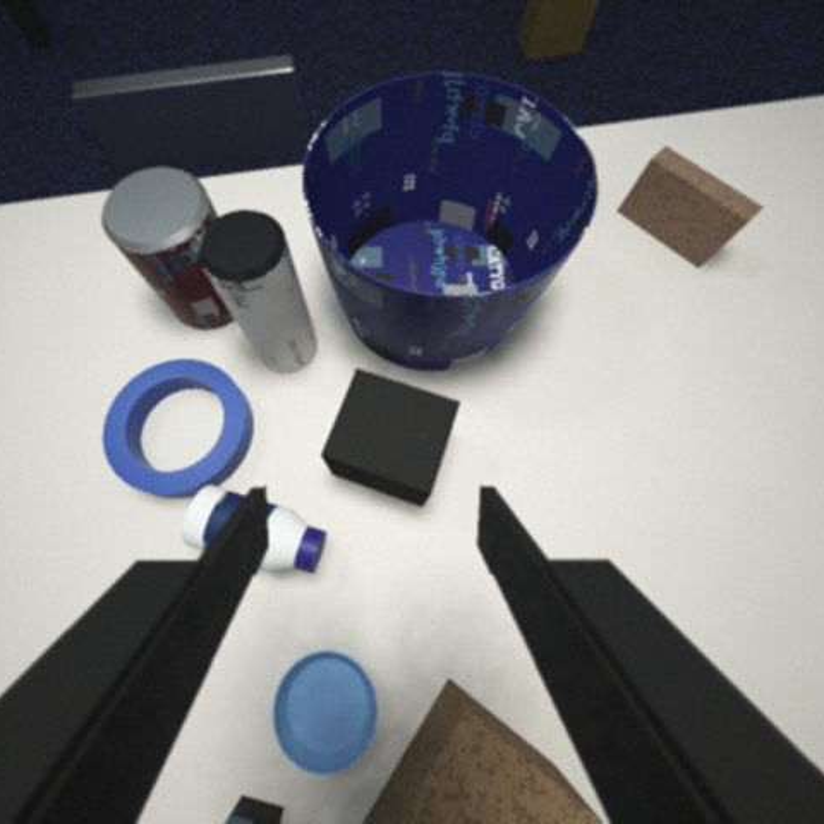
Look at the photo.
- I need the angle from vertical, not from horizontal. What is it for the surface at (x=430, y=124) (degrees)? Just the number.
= 5
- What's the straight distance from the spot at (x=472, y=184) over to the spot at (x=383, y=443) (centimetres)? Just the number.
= 25.1
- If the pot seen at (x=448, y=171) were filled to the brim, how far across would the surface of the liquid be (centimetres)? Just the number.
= 18.3
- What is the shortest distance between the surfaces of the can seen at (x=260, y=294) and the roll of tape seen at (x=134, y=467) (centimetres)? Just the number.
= 2.8
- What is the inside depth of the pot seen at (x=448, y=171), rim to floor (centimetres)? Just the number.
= 12.3
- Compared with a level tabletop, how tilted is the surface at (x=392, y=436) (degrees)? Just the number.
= 0
